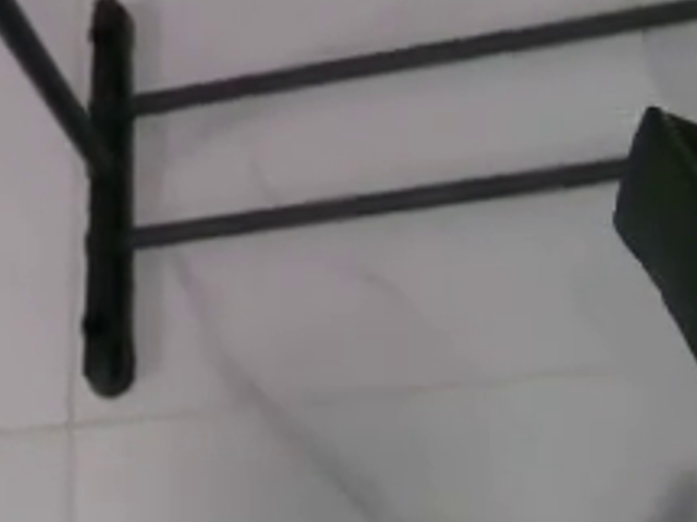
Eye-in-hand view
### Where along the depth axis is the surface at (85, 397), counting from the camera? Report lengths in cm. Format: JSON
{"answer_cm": 88.1}

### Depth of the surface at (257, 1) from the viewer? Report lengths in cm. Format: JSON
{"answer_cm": 103.2}

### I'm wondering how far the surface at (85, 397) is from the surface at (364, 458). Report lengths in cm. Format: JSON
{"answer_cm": 23.6}

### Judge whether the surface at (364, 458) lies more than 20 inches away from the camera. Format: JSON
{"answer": true}

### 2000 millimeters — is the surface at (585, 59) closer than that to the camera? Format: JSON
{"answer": true}

